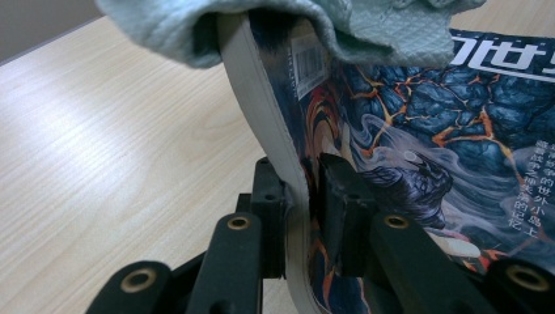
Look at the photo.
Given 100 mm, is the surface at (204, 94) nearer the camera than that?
Nope
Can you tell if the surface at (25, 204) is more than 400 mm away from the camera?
Nope
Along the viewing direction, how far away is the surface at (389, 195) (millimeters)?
Around 145 mm
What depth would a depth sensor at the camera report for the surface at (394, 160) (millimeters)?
Around 164 mm
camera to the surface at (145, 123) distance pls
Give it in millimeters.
Around 242 mm
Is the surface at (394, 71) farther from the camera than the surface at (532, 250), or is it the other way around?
The surface at (394, 71)
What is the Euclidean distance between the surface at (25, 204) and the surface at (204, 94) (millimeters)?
Around 156 mm
